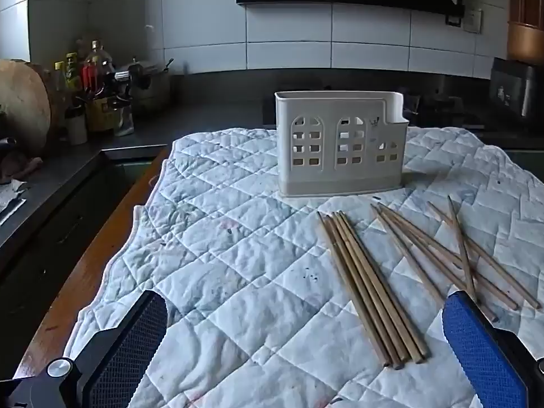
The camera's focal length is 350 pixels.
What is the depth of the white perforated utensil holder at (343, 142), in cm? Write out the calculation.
Real size ≈ 19.0 cm
Opposite edges: (277, 144), (405, 140)
Size in pixels = √((405 - 277)² + (144 - 140)²) = 128 px
Distance from the camera = focal length × real size / size in pixels = 350 × 19.0 / 128 = 52.0 cm
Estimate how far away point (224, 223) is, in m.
0.435
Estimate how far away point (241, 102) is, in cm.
125.2
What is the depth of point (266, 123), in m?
0.973
